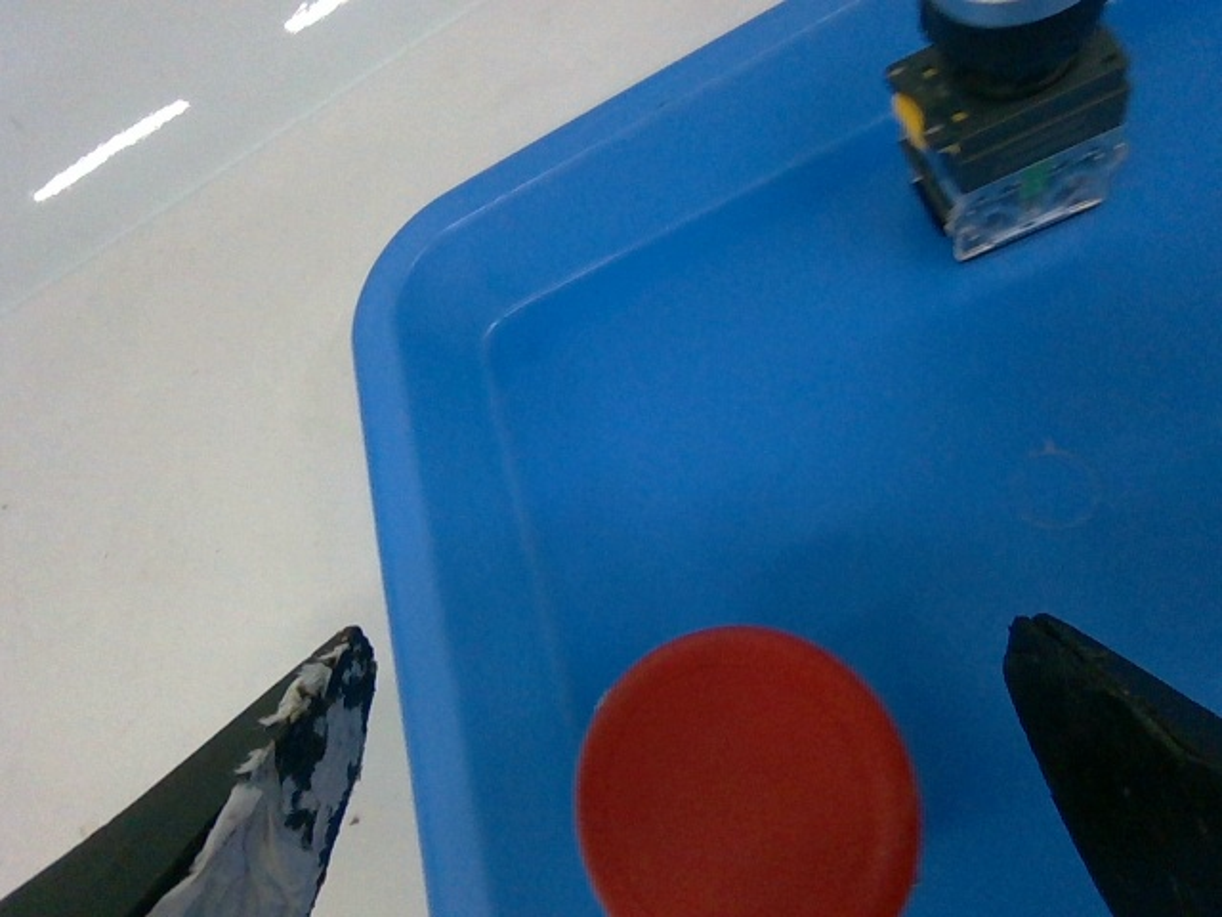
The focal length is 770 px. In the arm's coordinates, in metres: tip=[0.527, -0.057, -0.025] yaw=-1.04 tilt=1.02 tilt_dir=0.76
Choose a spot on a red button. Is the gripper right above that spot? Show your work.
Red button: pixel (751, 772)
Going straight down, the gripper lands at: (688, 651)
Offset right in the picture ~ 0.009 m
Offset up in the picture ~ -0.016 m
Picture right, in the arm's axes = (cos(yaw), sin(yaw)) = (cos(-1.04), sin(-1.04)) = (0.506, -0.862)
Picture up, in the arm's axes = (-sin(yaw), cos(yaw)) = (0.862, 0.506)
Move = offset right * picture right + offset up * picture up = 0.009 * (0.506, -0.862) + (-0.016) * (0.862, 0.506) = (-0.009, -0.016) m
Target = tip + move = (0.527, -0.057) + (-0.009, -0.016) = (0.518, -0.073) m
Length of the move = sqrt((-0.009)**2 + (-0.016)**2) = 0.018 m
Lined up (within 0.02 m)? 0.018 < 0.02, so yes
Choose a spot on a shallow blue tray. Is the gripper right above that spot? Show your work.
Shallow blue tray: pixel (390, 478)
Going straight down, the gripper lands at: (688, 651)
Offset right in the picture ~ -0.074 m
Offset up in the picture ~ 0.053 m
Picture right, in the arm's axes = (cos(yaw), sin(yaw)) = (cos(-1.04), sin(-1.04)) = (0.506, -0.862)
Picture up, in the arm's axes = (-sin(yaw), cos(yaw)) = (0.862, 0.506)
Move = offset right * picture right + offset up * picture up = -0.074 * (0.506, -0.862) + 0.053 * (0.862, 0.506) = (0.008, 0.091) m
Target = tip + move = (0.527, -0.057) + (0.008, 0.091) = (0.535, 0.034) m
Length of the move = sqrt(0.008**2 + 0.091**2) = 0.091 m
Lined up (within 0.02 m)? 0.091 >= 0.02, so no
